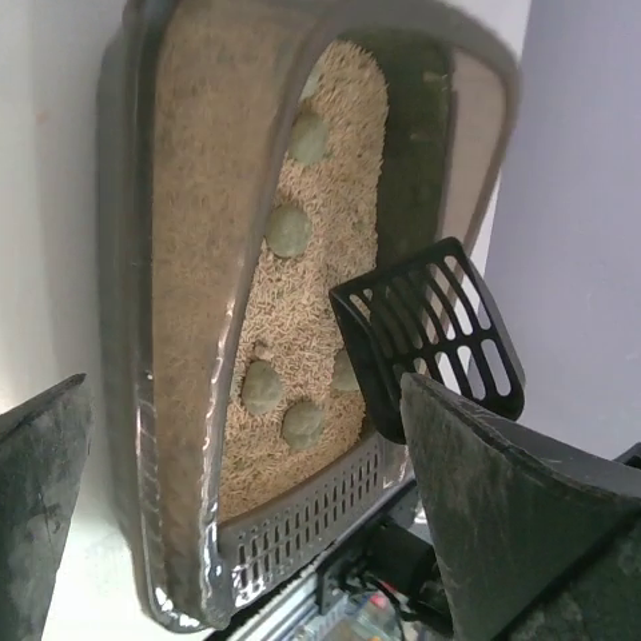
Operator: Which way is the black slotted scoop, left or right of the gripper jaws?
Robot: right
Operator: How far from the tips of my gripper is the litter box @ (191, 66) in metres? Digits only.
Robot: 0.114
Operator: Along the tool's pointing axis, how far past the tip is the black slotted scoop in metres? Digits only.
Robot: 0.128
